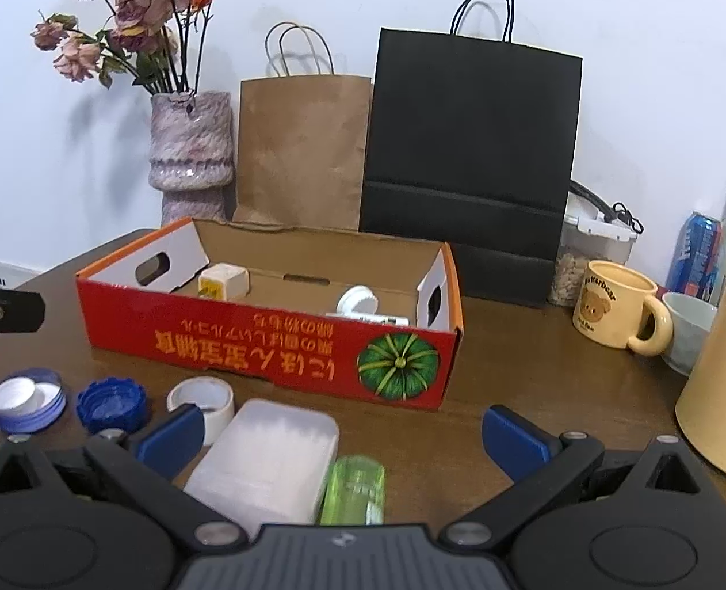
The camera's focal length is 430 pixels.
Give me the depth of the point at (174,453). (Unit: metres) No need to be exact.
Estimated at 0.10 meters.
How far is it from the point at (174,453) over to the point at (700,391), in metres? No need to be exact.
0.41 meters
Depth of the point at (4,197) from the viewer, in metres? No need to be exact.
Depth: 0.84 meters.
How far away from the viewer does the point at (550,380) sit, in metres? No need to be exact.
0.38 meters from the camera.
